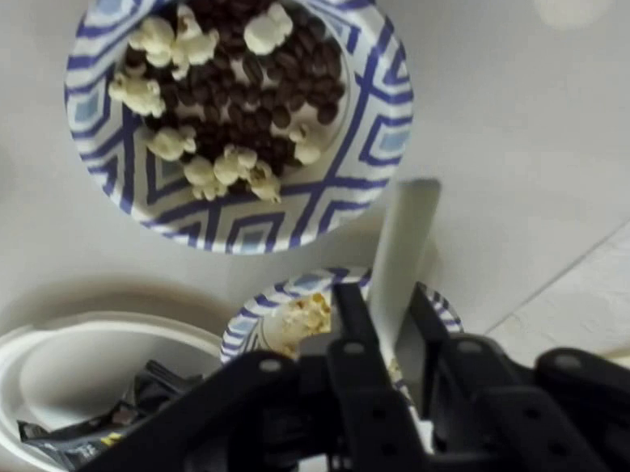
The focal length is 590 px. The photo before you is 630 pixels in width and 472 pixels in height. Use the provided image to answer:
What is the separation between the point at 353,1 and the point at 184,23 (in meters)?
0.073

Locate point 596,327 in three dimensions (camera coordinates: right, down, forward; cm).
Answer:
(19.1, 6.3, 41.8)

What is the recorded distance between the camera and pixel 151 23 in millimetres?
245

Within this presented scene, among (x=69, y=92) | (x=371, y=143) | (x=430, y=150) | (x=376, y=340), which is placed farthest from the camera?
(x=430, y=150)

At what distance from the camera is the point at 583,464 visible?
0.087m

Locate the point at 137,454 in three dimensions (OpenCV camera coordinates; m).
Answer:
(-0.028, 0.035, 0.092)

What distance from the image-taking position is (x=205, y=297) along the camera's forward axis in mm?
378

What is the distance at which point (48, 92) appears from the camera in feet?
0.920

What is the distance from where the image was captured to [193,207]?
30.5 cm

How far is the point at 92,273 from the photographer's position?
360mm

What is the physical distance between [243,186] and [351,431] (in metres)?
0.232

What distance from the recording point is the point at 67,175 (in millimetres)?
312

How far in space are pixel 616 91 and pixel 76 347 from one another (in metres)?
0.355

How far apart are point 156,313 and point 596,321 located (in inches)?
11.62

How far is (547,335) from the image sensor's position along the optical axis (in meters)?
0.422

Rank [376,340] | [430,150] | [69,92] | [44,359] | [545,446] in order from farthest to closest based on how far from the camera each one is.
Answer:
[44,359], [430,150], [69,92], [376,340], [545,446]

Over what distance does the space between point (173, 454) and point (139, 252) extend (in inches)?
10.74

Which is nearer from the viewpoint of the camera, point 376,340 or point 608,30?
point 376,340

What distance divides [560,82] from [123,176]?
214 millimetres

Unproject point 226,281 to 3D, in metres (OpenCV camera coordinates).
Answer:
(-0.056, 0.029, 0.370)

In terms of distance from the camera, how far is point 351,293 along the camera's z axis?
16.1cm

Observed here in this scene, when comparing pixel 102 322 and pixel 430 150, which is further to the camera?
pixel 102 322

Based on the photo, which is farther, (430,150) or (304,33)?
(430,150)
